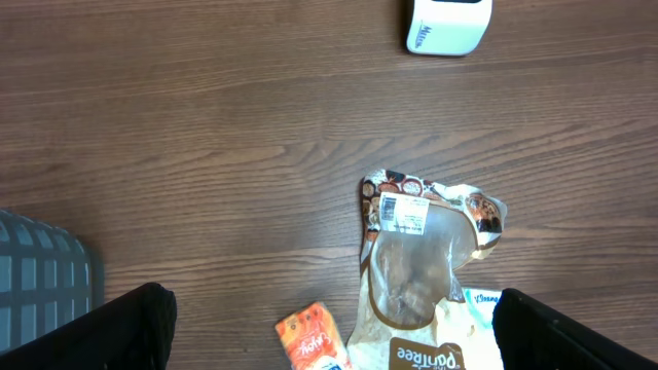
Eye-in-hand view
<question>how far should the hand go to the side and up or down to be in front of the orange packet near (306, 330)
(Unit: inches)</question>
<answer>Left by 1 in / down by 8 in</answer>
<question>What is the separation between the fingertips and the grey basket near (51, 270) in inches?</question>
<answer>11 in</answer>
